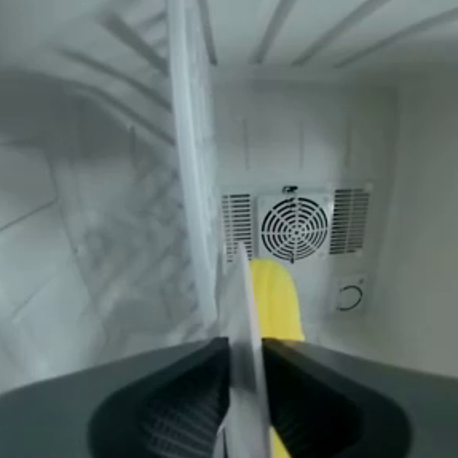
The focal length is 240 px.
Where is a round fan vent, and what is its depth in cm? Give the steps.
Position in the image: (294, 229)
Endpoints: (262, 229), (326, 229)
Size in the image = 326 - 262 = 64 px
Actual size ≈ 7.8 cm
Depth = focal length * actual size / size in the image = 240 * 7.8 / 64 = 29.2 cm
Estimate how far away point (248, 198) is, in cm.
26.8
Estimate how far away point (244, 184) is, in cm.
26.3
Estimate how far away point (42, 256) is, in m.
0.18
